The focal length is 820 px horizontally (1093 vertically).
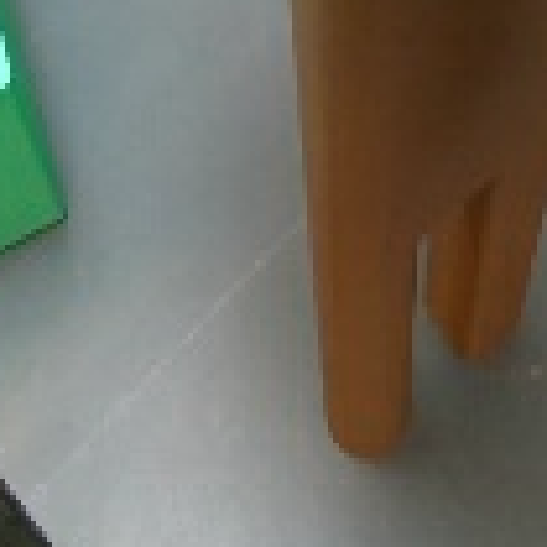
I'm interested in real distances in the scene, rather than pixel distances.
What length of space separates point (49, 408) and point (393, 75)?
5.98 inches

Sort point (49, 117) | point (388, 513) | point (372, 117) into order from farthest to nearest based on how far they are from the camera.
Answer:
point (49, 117) → point (388, 513) → point (372, 117)

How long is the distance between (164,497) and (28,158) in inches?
3.24

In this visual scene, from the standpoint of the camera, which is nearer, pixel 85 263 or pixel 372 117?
pixel 372 117

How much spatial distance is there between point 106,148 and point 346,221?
14.5cm

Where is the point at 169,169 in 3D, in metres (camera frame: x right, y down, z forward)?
(-0.033, -0.026, 0.272)

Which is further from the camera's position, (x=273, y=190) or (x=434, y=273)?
(x=273, y=190)

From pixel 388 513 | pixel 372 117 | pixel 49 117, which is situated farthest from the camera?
pixel 49 117

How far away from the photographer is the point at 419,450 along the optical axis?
0.746 ft

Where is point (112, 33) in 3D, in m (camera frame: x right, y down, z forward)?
(-0.057, -0.065, 0.298)

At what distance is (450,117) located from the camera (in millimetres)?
143

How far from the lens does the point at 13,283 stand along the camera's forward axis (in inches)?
10.30

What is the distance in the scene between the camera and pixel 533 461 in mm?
222

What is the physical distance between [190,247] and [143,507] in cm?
6.1

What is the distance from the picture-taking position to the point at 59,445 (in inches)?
9.44

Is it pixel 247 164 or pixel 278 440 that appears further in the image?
pixel 247 164

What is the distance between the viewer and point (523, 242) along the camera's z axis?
0.202 metres

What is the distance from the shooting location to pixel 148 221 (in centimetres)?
26.5

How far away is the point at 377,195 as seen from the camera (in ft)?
0.479

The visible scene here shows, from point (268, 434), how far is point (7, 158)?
0.094m

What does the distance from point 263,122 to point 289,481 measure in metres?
0.094

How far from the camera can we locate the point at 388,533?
22.0 cm

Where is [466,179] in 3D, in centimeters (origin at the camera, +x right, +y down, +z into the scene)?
(3.9, -1.4, 16.2)
